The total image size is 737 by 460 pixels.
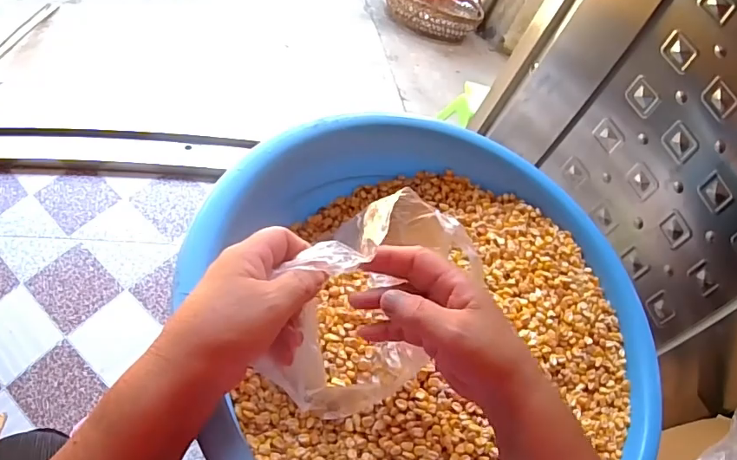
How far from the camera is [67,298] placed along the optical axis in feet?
2.630

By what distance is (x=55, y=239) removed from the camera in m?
0.862

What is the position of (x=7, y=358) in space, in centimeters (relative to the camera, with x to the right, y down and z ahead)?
(-58.3, 19.7, 70.3)

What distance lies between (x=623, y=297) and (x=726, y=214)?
0.299 metres

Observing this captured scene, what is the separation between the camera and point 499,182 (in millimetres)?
565

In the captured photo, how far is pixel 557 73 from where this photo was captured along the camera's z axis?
0.832 m

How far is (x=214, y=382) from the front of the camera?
276mm

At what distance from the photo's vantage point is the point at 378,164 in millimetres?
541

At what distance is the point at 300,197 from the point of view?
50.0 cm

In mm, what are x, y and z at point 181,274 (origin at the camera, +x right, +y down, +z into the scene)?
(-133, 30, 364)

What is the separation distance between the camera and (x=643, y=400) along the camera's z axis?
1.492ft

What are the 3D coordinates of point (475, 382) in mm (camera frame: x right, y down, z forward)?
(73, 99, 340)

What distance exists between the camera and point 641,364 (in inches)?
18.85

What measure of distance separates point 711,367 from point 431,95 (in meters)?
1.318
